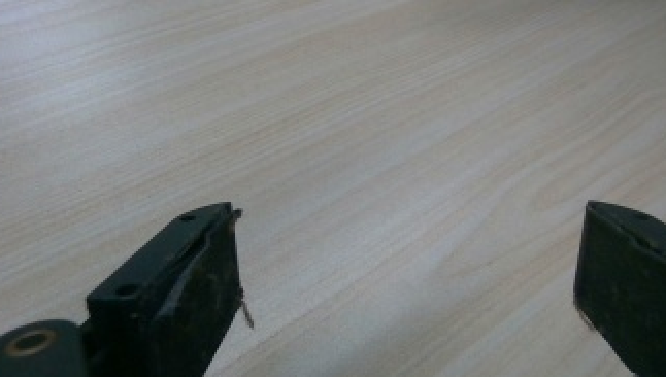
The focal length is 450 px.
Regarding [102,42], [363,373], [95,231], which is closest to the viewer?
[363,373]

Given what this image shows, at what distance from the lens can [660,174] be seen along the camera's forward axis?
0.588 feet

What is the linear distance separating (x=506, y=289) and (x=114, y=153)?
14.1cm

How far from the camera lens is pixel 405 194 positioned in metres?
0.162

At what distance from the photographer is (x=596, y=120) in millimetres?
197

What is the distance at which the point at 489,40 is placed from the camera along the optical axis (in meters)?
0.226

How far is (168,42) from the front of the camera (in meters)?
0.201

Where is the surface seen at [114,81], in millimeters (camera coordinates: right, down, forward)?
(-85, -42, 184)

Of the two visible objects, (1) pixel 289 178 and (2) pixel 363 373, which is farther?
(1) pixel 289 178

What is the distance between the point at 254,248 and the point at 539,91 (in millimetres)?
151

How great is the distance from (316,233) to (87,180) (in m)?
0.077

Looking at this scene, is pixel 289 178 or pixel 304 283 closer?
pixel 304 283

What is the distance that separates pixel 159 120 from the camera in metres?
0.173

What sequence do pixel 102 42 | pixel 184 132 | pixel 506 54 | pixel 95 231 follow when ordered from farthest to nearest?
1. pixel 506 54
2. pixel 102 42
3. pixel 184 132
4. pixel 95 231

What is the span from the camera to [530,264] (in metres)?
0.148

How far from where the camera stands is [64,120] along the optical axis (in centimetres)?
16.9

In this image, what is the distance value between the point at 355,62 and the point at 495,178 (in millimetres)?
82

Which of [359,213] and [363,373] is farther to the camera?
[359,213]

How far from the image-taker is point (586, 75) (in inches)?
8.54

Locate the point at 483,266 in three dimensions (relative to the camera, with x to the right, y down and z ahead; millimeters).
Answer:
(51, 26, 146)

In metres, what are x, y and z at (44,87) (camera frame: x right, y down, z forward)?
(-0.108, -0.038, 0.178)

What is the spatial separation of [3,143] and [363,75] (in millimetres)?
135

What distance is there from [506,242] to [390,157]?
0.053m
